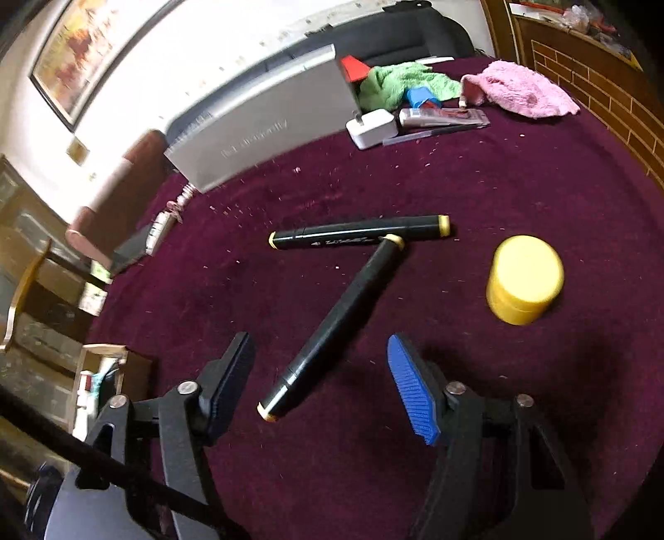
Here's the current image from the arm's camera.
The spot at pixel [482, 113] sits 19.9 centimetres from the camera.
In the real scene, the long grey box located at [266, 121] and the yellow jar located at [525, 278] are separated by 30.8 centimetres, point to point.
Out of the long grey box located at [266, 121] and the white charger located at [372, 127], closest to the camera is the white charger.
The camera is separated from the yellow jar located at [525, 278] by 9.1 centimetres.
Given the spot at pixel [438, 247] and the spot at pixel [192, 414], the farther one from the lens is the spot at pixel [438, 247].
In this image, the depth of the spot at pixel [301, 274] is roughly 19.3 centimetres.
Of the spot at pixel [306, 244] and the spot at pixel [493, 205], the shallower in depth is the spot at pixel [493, 205].
